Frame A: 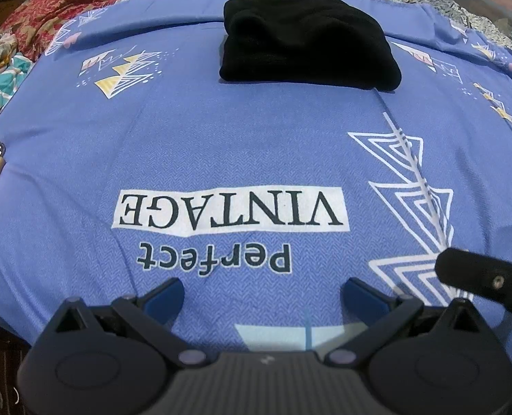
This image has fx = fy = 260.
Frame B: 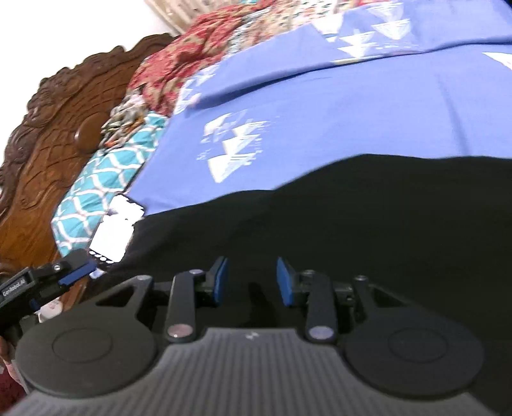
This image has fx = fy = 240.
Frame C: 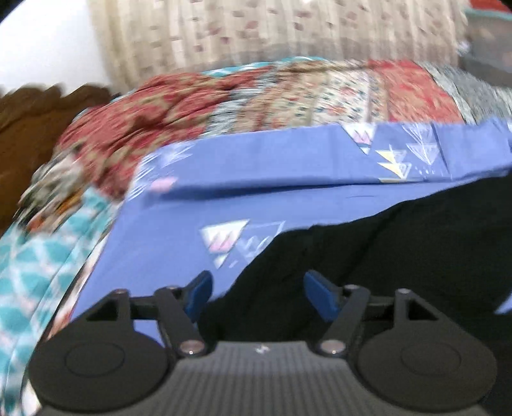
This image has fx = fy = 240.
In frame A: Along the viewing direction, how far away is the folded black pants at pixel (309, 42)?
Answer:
roughly 22 cm
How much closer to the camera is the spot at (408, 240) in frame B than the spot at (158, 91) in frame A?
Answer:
11 cm
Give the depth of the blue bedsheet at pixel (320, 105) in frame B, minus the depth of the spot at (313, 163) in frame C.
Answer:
-11 cm
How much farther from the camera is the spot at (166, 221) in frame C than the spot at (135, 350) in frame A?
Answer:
39 cm
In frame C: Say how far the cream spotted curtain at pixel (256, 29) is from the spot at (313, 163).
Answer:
roughly 92 cm
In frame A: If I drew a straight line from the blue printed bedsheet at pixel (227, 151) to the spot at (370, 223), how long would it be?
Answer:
roughly 12 cm
